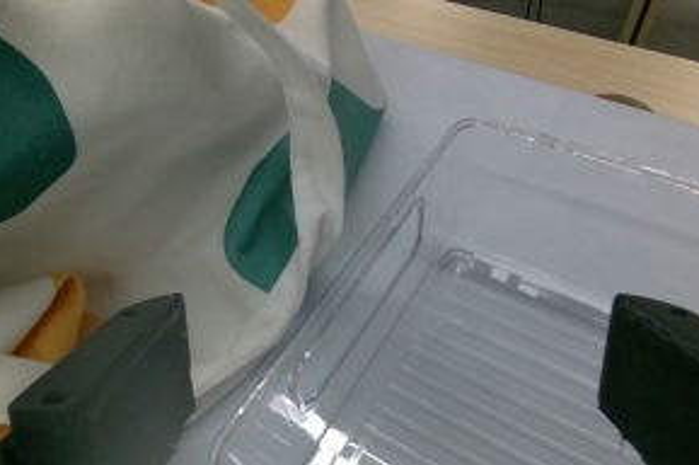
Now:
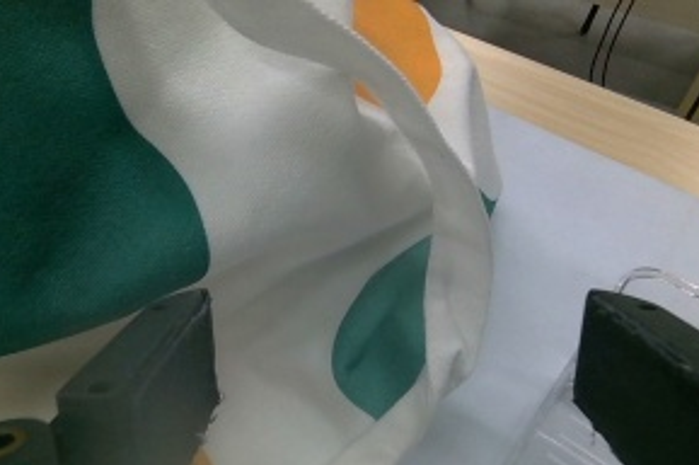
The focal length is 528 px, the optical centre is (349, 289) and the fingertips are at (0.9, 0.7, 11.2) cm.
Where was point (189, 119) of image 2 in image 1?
[41, 20]
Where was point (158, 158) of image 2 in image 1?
[15, 54]
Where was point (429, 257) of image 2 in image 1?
[290, 140]
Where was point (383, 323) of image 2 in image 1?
[265, 207]
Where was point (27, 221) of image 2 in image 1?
out of view
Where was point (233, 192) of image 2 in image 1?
[85, 76]
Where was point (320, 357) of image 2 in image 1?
[213, 245]
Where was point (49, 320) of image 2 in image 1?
out of view
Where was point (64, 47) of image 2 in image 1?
out of view
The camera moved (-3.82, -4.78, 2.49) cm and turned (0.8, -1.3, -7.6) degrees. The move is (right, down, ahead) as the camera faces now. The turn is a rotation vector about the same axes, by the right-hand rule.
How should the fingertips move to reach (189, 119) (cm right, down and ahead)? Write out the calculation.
Match in image 1: (41, 20)
Lens distortion: small
Corrected for the turn = (41, 20) rotated by (-0.8, 1.3, 7.6) degrees = (96, -4)
Parallax in y = -4 - 119 = -123 px
Pixels from centre = -4 - 289 = -293 px
Depth = (focal length × move down - pixels from centre × move ahead) / parallax = (528 × (-4.78) - (-293) × 2.49) / (-123) = (-2523.84 - (-729.57)) / (-123) = -1794.27 / (-123) = 14.6 cm
Right of the camera = (x - centre x) × depth / focal length = (189 - 349) × 14.6 / 528 = -4.4 cm
Down from the camera = (y - centre y) × depth / focal length = (119 - 289) × 14.6 / 528 = -4.7 cm
Offset = (right, down, depth) - fingertips = (-4.4, -4.7, 14.6) - (0.9, 0.7, 11.2) = (-5.3, -5.4, 3.4) cm
Would closing now pinch that exact spot? no
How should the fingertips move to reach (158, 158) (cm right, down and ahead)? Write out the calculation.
Match in image 1: (15, 54)
Lens distortion: small
Corrected for the turn = (15, 54) rotated by (-0.8, 1.3, 7.6) degrees = (66, 25)
Parallax in y = 25 - 158 = -133 px
Pixels from centre = 25 - 289 = -264 px
Depth = (focal length × move down - pixels from centre × move ahead) / parallax = (528 × (-4.78) - (-264) × 2.49) / (-133) = (-2523.84 - (-657.36)) / (-133) = -1866.48 / (-133) = 14.0 cm
Right of the camera = (x - centre x) × depth / focal length = (158 - 349) × 14.0 / 528 = -5.1 cm
Down from the camera = (y - centre y) × depth / focal length = (158 - 289) × 14.0 / 528 = -3.5 cm
Offset = (right, down, depth) - fingertips = (-5.1, -3.5, 14.0) - (0.9, 0.7, 11.2) = (-6.0, -4.2, 2.8) cm
Would closing now pinch that exact spot? no
